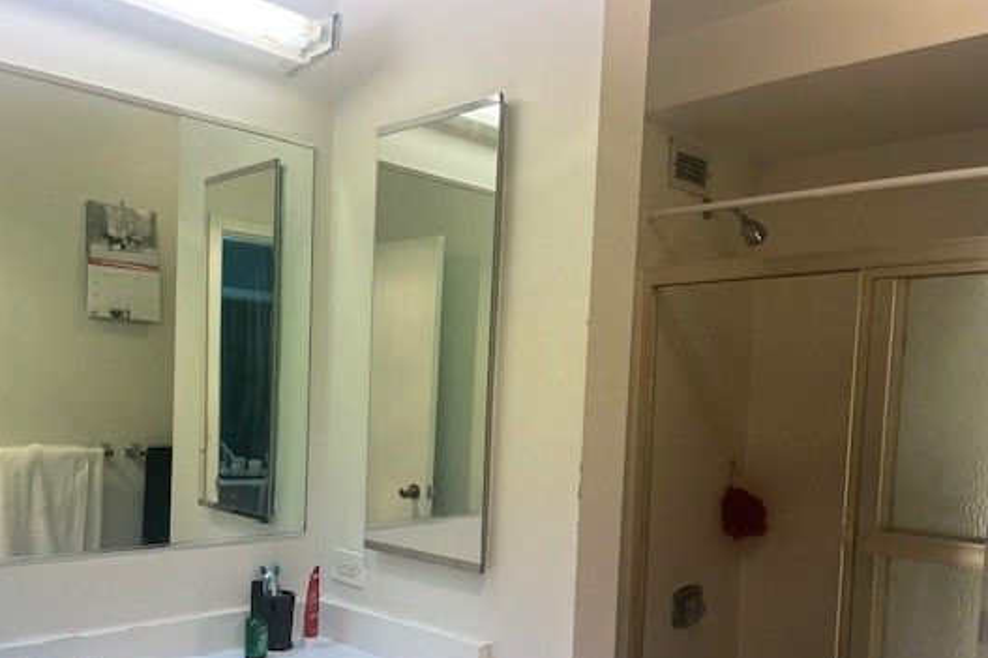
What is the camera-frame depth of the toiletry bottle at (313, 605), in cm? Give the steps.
Opposite edges: (314, 566), (310, 644)
Actual size across the view: about 17.4 cm
Size in the image = sqrt((314 - 310)^2 + (644 - 566)^2) = 78 px
Focal length: about 840 px
Depth = focal length * actual size / size in the image = 840 * 17.4 / 78 = 187.4 cm
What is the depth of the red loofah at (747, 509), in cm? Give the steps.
Opposite edges: (738, 485), (738, 541)
Actual size across the view: about 20.3 cm
Size in the image = 541 - 485 = 56 px
Depth = focal length * actual size / size in the image = 840 * 20.3 / 56 = 304.5 cm
